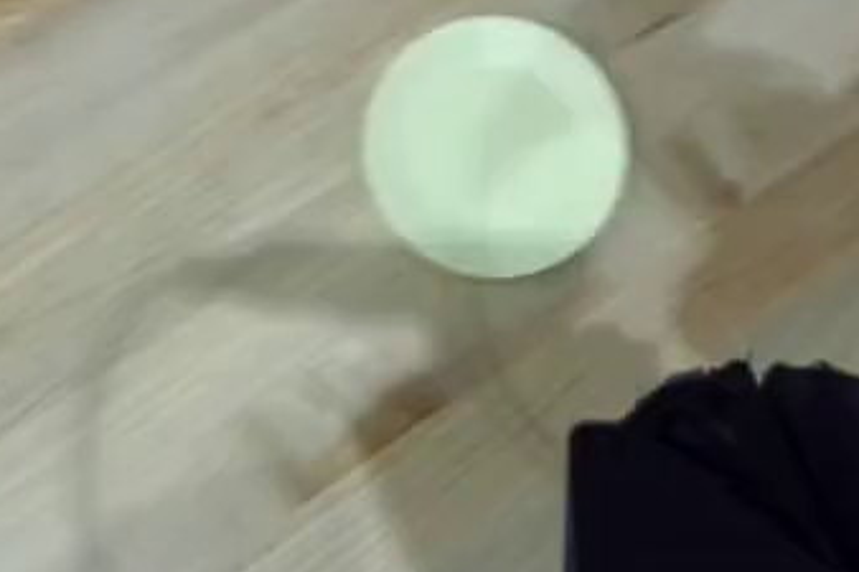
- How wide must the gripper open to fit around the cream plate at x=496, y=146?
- 119 mm
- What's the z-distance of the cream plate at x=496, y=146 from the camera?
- 408 mm
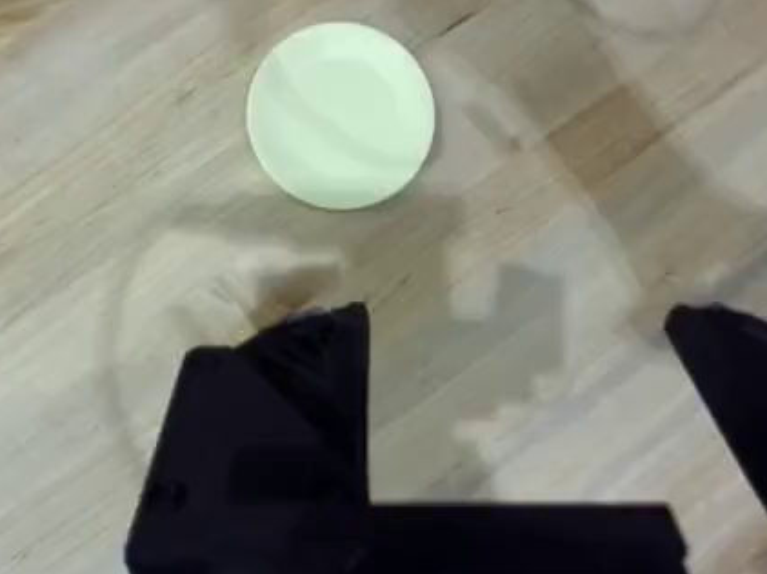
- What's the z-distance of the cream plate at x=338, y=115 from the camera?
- 409 mm
